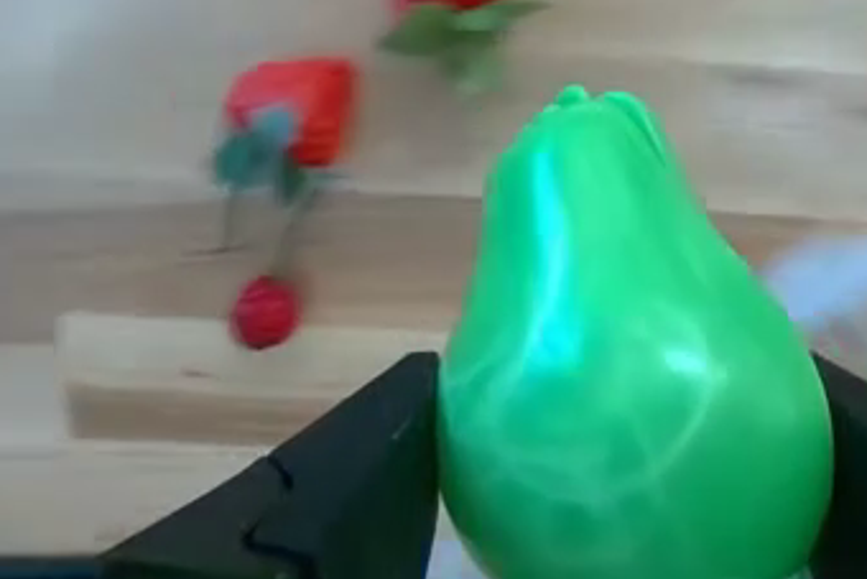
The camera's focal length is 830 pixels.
1. If you kept only the pixel columns with index above width / 2, would the green toy pear still be visible?
yes
2. Which way should the camera pan to bring the green toy pear to the centre of the view, left or right?
right
3. Would a depth camera at this viewpoint give the green toy pear a lesser depth reading than the cherry at (263, 309)?
yes
4. Would swinging the camera left bring the cherry at (263, 309) closer to the middle of the image?
yes
